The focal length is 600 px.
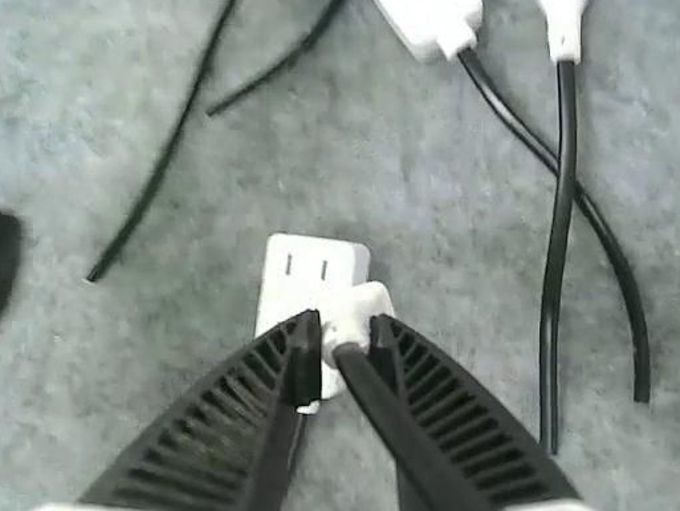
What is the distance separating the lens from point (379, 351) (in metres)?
0.120

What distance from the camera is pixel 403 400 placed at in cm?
10.4

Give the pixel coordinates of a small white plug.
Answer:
(357, 305)

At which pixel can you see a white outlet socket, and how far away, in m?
[309,268], 0.203 m

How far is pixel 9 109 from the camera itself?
28.7 centimetres

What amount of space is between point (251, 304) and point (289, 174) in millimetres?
53

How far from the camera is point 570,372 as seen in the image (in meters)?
0.191

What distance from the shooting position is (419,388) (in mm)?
107

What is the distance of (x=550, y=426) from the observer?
0.188 metres

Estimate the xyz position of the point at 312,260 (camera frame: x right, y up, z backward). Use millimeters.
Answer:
(-9, -2, -203)

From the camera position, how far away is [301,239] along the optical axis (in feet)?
0.677

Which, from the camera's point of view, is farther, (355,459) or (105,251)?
(105,251)

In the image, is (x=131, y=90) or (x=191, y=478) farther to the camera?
(x=131, y=90)

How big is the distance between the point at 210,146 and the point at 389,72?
80 millimetres

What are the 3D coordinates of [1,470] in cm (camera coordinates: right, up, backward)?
(-13.2, -8.4, -24.6)

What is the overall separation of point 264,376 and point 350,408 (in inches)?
4.20

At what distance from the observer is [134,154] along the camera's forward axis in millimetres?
261

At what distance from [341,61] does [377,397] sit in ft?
0.556

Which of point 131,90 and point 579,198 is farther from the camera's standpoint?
point 131,90
